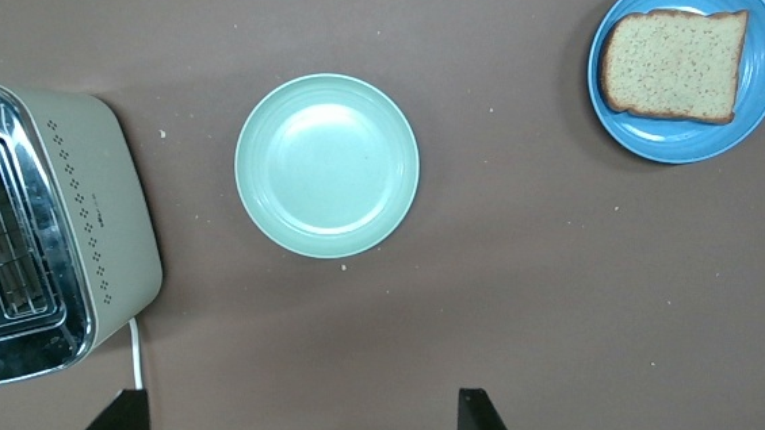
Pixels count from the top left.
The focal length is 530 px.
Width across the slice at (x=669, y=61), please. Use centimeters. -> About 13.8cm
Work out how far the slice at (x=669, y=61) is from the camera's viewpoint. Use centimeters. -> About 53.7cm
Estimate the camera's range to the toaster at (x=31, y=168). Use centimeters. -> About 41.4cm
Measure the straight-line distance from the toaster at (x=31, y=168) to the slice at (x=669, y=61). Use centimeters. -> About 61.0cm
